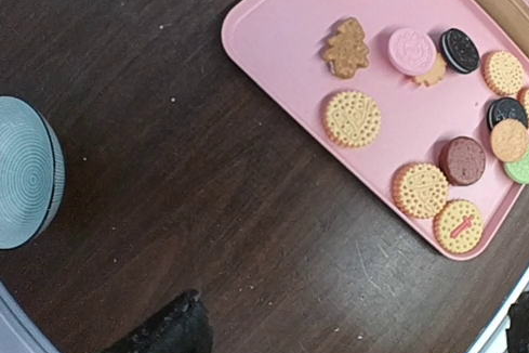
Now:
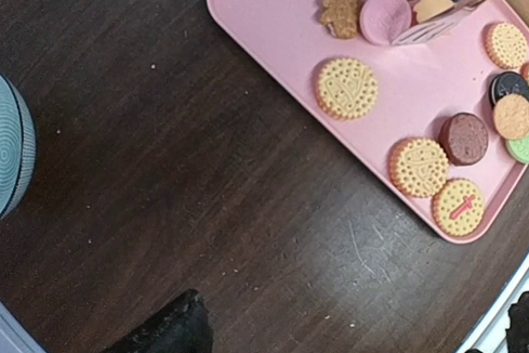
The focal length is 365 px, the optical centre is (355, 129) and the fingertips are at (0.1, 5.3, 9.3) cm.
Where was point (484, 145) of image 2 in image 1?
[481, 167]
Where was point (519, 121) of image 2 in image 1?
[515, 144]
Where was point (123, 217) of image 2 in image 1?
[147, 237]
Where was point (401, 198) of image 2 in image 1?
[405, 219]
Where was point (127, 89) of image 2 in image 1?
[149, 120]
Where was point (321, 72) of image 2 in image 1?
[329, 104]
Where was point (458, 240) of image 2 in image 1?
[459, 258]
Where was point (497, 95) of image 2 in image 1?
[494, 120]
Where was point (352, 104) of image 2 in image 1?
[357, 133]
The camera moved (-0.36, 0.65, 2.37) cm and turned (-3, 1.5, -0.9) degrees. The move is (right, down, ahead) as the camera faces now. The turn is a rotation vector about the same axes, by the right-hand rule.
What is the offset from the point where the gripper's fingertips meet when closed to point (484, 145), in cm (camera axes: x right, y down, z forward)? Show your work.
Same point in image 1: (481, 167)
Lens distortion: too large to triangulate
Depth ≈ 29.4 cm
Right of the camera ≈ 10.8 cm
Down from the camera ≈ 1.4 cm
Offset = (right, down, depth) - fingertips = (10.8, 1.4, 29.4) - (0.1, 5.3, 9.3) = (10.7, -3.9, 20.1) cm
Would closing now pinch that exact spot? no
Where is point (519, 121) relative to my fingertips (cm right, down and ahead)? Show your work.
Same point in image 1: (515, 144)
Lens distortion: large, but it mostly cancels out here
Corrected for the turn = (515, 144) rotated by (3, -1.5, 0.9) degrees = (503, 127)
Parallax in x = 503 - 519 = -16 px
Pixels from centre = 503 - 355 = 148 px
Depth = (focal length * move right - pixels from centre * move ahead) / parallax = (365 * (-0.36) - 148 * 2.37) / (-16) = (-131.4 - 350.76) / (-16) = -482.16 / (-16) = 30.1 cm
Right of the camera ≈ 14.5 cm
Down from the camera ≈ -0.7 cm
Offset = (right, down, depth) - fingertips = (14.5, -0.7, 30.1) - (0.1, 5.3, 9.3) = (14.4, -6.0, 20.8) cm
Would closing now pinch that exact spot? no
